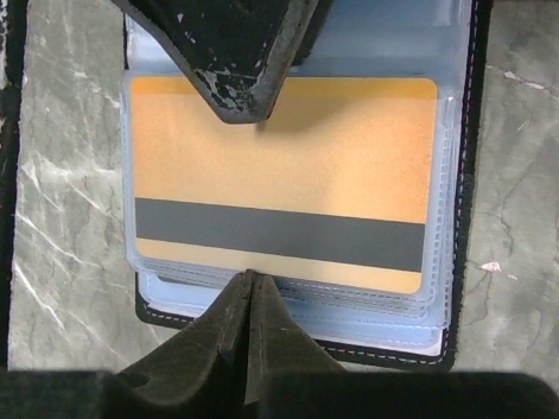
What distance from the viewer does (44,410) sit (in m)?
0.03

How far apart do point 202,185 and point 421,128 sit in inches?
2.43

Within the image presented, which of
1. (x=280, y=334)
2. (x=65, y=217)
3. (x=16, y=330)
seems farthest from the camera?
(x=16, y=330)

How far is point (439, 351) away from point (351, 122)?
0.07m

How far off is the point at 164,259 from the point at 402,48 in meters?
0.09

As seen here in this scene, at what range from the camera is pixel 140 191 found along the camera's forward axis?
0.508 feet

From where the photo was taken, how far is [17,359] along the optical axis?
20.9 centimetres

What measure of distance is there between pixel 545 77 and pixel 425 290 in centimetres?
6.0

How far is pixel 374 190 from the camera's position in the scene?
0.433ft

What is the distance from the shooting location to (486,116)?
13.1cm

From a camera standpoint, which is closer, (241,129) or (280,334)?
(280,334)

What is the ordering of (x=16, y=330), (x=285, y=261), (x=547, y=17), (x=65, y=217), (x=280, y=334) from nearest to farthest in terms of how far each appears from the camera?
1. (x=280, y=334)
2. (x=547, y=17)
3. (x=285, y=261)
4. (x=65, y=217)
5. (x=16, y=330)

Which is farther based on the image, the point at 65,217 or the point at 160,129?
the point at 65,217

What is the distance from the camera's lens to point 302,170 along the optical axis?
0.14 metres

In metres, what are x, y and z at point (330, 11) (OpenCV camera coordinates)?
(0.012, -0.047, 0.124)

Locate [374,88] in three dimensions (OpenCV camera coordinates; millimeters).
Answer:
(23, -30, 128)

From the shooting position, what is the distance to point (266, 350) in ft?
0.29

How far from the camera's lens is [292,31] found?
0.313ft

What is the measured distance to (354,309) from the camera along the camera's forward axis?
0.473 feet

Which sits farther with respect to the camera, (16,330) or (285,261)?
(16,330)

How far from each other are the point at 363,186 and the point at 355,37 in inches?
1.47

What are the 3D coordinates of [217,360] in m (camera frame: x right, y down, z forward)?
(-0.010, 0.025, 0.084)

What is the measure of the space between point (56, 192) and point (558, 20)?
16.2 cm
